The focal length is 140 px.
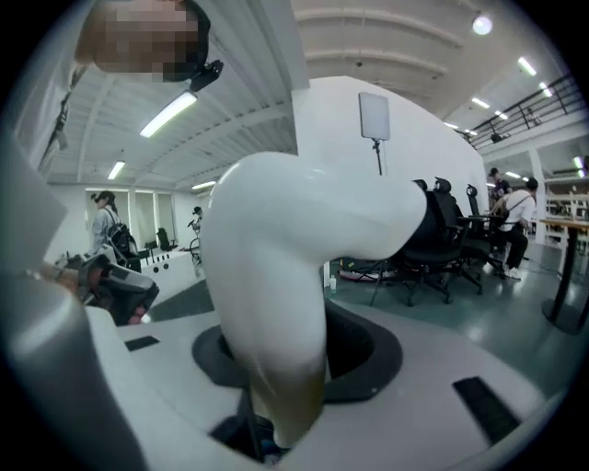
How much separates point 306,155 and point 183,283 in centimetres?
315.9

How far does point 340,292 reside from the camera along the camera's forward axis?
1.303 metres

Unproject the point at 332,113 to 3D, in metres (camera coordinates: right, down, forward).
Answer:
(0.444, -1.411, 1.345)

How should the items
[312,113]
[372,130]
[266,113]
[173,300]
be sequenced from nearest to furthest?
[173,300], [372,130], [312,113], [266,113]

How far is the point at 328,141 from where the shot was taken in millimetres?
1425

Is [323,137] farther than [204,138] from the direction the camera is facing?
No

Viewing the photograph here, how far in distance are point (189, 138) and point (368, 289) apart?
4.155m

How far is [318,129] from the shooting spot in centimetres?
138.0

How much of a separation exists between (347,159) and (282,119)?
1.721 m

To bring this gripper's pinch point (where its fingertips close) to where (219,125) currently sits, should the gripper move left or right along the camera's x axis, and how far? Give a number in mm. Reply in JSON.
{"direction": "left", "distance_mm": 1493}

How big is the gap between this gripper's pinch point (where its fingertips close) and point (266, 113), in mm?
2740

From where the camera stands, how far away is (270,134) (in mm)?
2743

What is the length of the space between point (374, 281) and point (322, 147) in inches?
63.63

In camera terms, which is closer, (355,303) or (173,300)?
(173,300)

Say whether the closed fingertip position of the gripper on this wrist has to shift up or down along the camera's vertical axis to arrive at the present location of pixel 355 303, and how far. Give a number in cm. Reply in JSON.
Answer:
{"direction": "down", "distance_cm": 59.5}

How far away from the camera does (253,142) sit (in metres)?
2.996

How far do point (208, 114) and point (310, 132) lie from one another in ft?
6.380

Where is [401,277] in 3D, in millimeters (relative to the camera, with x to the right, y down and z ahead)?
(1158, 506, 1262)

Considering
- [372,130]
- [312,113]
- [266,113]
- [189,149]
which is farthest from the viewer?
[189,149]

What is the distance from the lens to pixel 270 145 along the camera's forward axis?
327.3cm

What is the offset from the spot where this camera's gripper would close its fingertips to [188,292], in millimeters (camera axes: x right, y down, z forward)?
(-405, 181, 324)

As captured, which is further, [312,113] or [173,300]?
[312,113]

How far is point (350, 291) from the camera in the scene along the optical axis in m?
1.311

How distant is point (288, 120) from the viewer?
7.510 feet

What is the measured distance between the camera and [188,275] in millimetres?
2426

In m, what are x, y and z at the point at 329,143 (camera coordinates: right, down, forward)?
(0.386, -1.009, 1.433)

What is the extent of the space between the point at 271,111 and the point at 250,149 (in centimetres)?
173.9
